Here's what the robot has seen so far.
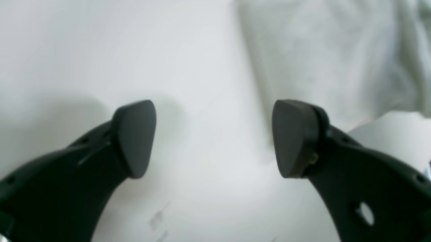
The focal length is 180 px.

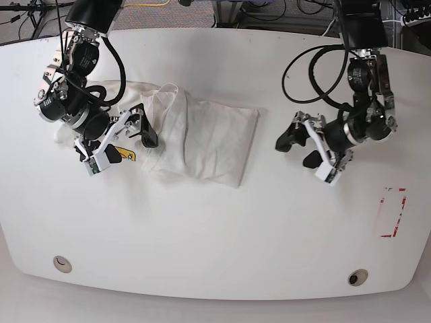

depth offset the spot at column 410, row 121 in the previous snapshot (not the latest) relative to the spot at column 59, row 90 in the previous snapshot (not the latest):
10.8 cm.
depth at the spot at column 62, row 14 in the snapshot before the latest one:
17.0 cm.
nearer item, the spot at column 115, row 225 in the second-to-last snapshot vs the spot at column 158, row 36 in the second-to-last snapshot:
The spot at column 115, row 225 in the second-to-last snapshot.
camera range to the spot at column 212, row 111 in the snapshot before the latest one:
19.6 cm.
